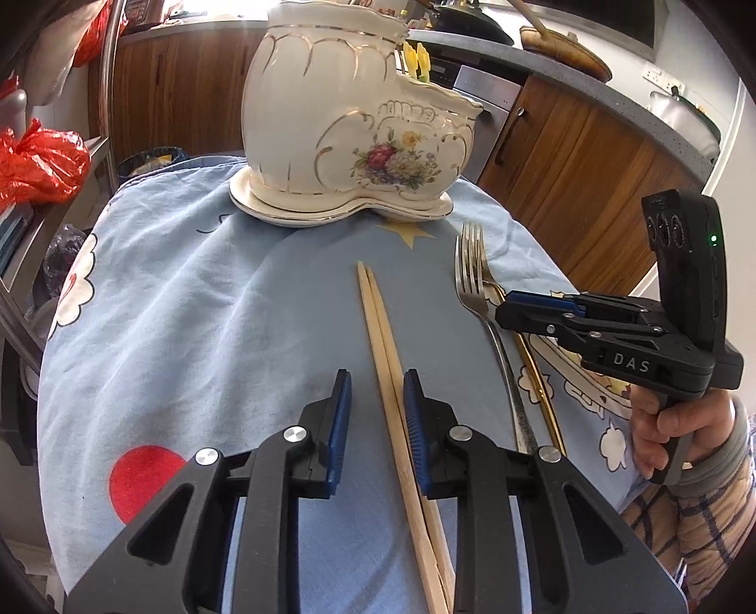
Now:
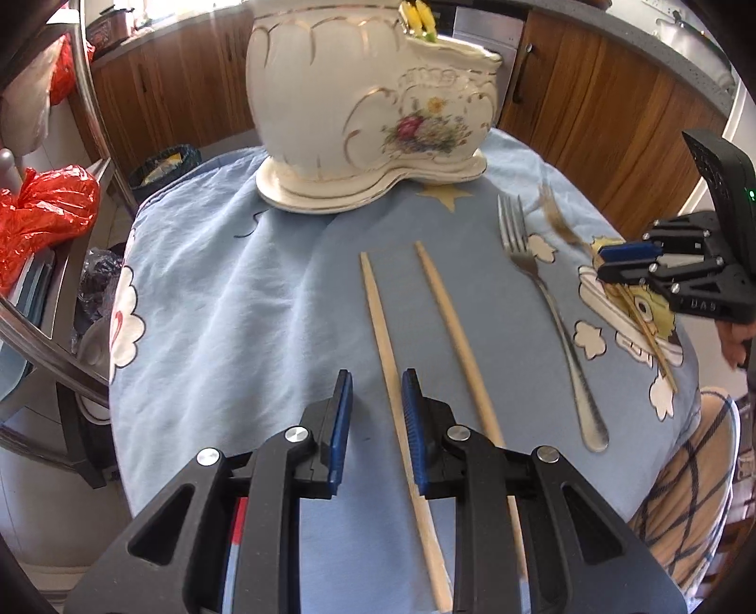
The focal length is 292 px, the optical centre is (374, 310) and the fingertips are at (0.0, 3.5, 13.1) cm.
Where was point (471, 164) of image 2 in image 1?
[437, 206]
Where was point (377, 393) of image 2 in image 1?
[303, 399]
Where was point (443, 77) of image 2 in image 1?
[423, 114]
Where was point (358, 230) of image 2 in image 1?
[314, 247]
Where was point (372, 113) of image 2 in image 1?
[347, 133]
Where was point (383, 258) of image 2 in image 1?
[334, 276]
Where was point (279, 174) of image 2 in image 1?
[252, 182]
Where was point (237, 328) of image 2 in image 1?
[176, 309]
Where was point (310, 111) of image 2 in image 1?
[292, 121]
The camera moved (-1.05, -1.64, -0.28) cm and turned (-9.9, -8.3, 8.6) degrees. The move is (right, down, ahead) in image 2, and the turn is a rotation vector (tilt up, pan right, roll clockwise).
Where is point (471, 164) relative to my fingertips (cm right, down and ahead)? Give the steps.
In image 1: (437, 206)
Lens distortion: too large to triangulate
Estimated depth ≈ 20.0 cm
Right of the camera ≈ 7.6 cm
Down from the camera ≈ -11.5 cm
From the fingertips = (right, down, depth) − fingertips = (7.6, -11.5, 20.0) − (0.0, 3.5, 13.1) = (7.6, -15.0, 6.9) cm
Between the fingers? no
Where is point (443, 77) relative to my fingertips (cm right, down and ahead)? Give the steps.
In image 1: (423, 114)
Lens distortion: too large to triangulate
Estimated depth ≈ 12.8 cm
Right of the camera ≈ 4.1 cm
Down from the camera ≈ -13.7 cm
From the fingertips = (right, down, depth) − fingertips = (4.1, -13.7, 12.8) − (0.0, 3.5, 13.1) = (4.1, -17.2, -0.3) cm
Between the fingers? no
